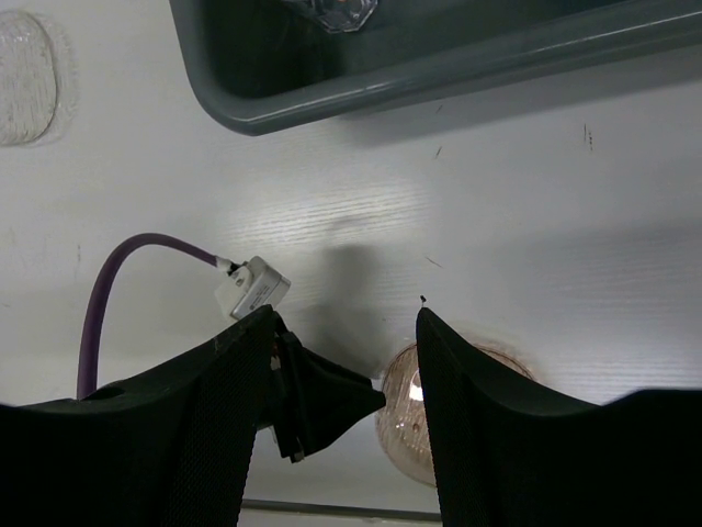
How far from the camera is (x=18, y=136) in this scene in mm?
507

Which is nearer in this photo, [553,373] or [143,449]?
[143,449]

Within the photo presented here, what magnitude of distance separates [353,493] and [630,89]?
1.454 ft

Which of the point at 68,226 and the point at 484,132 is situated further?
the point at 68,226

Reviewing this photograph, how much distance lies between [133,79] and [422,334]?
46.5 centimetres

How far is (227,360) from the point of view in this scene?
9.9 centimetres

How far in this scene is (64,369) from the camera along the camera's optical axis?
532 millimetres

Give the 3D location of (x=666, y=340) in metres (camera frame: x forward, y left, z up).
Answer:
(0.342, -0.246, -0.065)

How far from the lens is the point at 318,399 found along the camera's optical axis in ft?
1.106

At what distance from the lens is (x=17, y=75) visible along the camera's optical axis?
19.53 inches

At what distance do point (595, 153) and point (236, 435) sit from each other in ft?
1.133

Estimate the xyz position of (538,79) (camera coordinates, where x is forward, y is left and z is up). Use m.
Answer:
(0.346, -0.143, 0.146)

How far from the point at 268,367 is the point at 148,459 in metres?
0.078

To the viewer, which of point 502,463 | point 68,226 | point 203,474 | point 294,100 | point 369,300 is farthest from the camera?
point 68,226

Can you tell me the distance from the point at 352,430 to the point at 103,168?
1.294ft

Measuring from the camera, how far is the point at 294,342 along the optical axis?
315mm

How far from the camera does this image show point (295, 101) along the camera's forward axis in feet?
0.838

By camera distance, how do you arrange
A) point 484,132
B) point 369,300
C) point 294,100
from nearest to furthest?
point 294,100
point 484,132
point 369,300

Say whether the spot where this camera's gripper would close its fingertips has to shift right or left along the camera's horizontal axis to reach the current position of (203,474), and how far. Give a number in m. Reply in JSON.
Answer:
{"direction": "left", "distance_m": 0.025}

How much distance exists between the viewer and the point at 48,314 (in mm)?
527

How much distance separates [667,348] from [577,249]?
106mm

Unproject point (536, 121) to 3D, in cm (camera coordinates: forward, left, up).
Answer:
(35.0, -14.4, 11.4)

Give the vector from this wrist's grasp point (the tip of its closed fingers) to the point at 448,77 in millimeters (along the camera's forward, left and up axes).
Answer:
(81, -53, 117)

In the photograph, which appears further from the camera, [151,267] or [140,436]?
[151,267]

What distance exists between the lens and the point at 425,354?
0.413 feet

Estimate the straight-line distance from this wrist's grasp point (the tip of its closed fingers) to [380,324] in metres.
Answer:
0.264

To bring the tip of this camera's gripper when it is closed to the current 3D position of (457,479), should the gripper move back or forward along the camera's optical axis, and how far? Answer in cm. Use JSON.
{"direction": "back", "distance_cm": 6.6}
